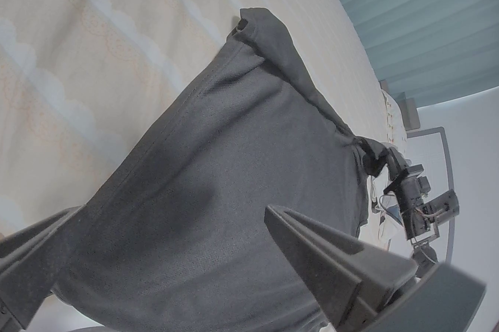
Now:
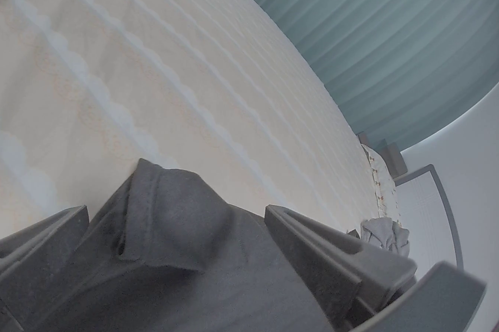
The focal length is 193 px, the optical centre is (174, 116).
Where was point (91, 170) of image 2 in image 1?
[232, 26]
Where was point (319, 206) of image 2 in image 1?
[342, 103]
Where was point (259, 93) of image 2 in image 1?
[302, 11]
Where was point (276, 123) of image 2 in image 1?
[314, 35]
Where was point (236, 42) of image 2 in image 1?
out of view
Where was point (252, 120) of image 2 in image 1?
[300, 27]
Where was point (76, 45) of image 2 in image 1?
out of view
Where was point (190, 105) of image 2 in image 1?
[266, 6]
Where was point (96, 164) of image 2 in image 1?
[233, 24]
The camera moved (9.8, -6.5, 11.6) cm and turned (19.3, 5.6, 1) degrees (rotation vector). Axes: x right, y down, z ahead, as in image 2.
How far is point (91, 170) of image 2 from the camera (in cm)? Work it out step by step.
In image 1: (232, 26)
Lens distortion: too large to triangulate
Depth by eye: about 11.8 cm
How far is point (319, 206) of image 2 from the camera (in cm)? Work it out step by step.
In image 1: (342, 103)
Lens distortion: too large to triangulate
Depth by eye: about 26.2 cm
